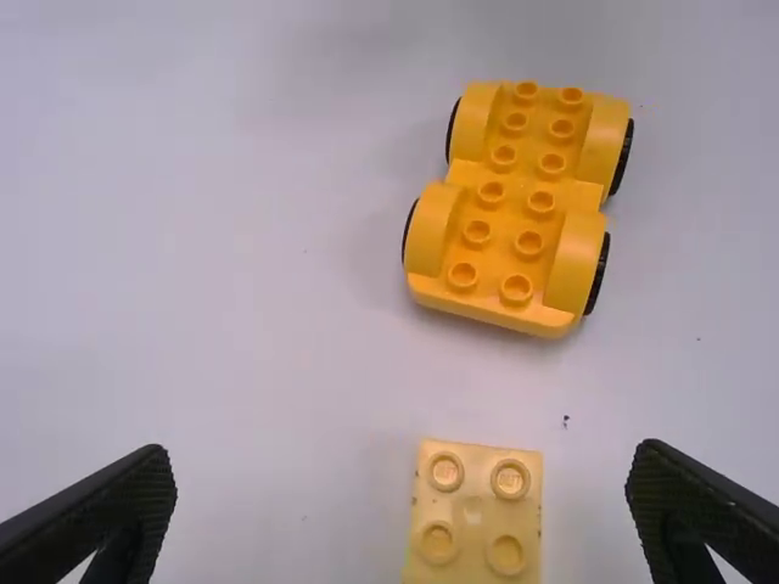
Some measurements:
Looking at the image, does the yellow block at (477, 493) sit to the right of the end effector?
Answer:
yes
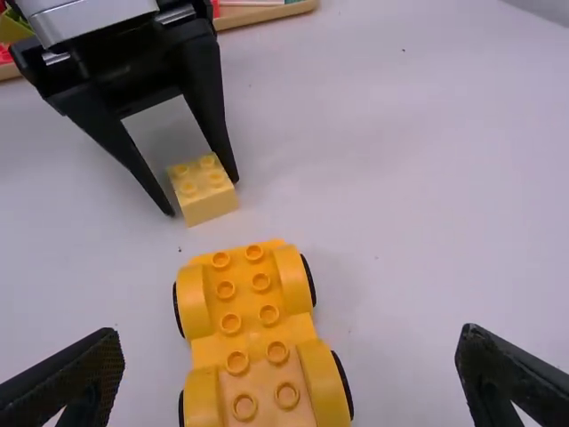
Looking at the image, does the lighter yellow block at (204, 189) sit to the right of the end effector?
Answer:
no
